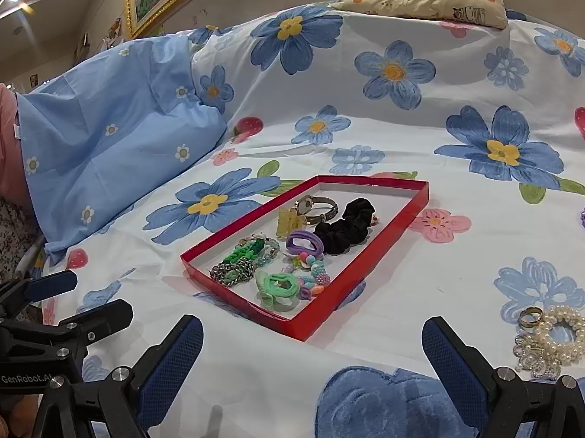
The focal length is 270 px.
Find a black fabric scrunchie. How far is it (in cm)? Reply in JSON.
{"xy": [347, 231], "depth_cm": 29.7}
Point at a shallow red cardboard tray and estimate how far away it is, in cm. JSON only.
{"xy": [299, 327], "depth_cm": 18.5}
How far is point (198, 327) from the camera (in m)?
0.10
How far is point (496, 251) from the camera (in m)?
0.23
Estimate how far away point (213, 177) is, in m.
0.60
